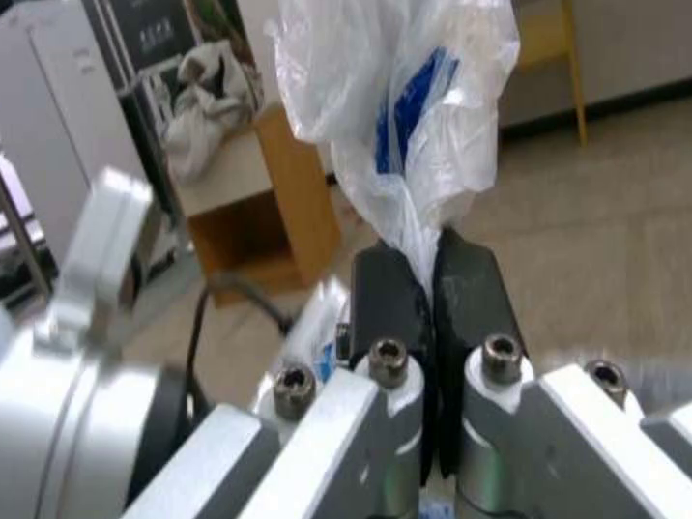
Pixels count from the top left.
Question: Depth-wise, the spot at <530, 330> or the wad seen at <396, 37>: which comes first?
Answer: wad seen at <396, 37>

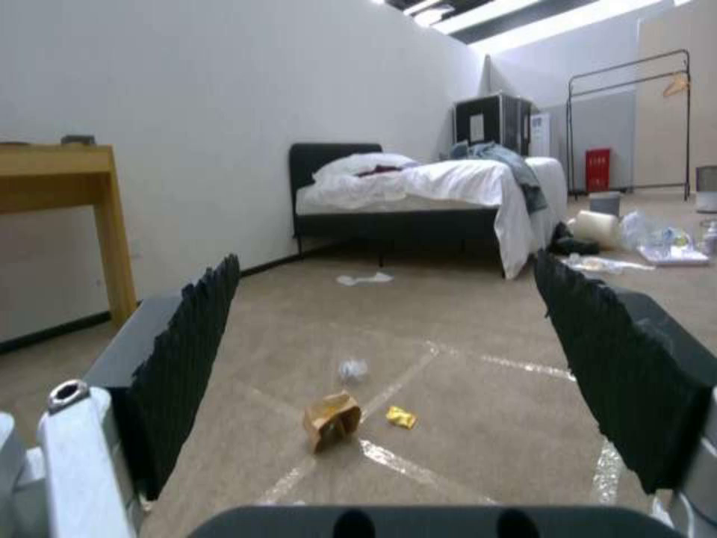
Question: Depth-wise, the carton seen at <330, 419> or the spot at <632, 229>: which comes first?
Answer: carton seen at <330, 419>

